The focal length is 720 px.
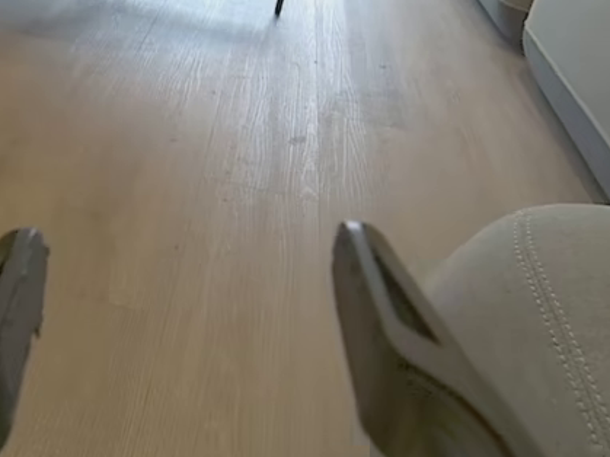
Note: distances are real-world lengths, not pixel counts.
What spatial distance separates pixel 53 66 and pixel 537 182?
85.7 cm

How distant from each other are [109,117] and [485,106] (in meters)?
0.75

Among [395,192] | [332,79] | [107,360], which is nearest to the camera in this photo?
[107,360]

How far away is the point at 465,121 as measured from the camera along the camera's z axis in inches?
55.22

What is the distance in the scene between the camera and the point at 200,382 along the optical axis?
0.76 metres

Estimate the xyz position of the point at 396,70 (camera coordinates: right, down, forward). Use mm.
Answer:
(191, -332, 1539)

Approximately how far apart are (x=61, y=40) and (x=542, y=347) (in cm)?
116.9

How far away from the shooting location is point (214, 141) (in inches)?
45.38

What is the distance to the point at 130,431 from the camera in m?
0.70

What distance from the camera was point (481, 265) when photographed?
501 mm

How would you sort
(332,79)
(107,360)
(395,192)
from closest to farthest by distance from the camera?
(107,360) < (395,192) < (332,79)

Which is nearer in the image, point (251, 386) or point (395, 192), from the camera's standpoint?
point (251, 386)

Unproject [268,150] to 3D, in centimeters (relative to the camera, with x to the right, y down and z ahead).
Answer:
(-5.8, -12.5, 116.7)

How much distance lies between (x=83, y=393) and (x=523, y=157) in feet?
2.96

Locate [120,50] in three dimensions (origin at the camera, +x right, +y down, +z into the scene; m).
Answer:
(-0.354, -0.342, 1.338)

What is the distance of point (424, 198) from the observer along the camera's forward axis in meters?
1.15

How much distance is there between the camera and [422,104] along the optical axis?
56.31 inches

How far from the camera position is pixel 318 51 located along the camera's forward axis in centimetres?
153.7

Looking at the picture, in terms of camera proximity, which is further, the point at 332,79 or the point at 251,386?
the point at 332,79

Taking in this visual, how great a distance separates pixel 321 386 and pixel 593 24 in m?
0.88

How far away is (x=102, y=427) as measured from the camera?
2.272ft

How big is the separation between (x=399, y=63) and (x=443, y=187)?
0.47m
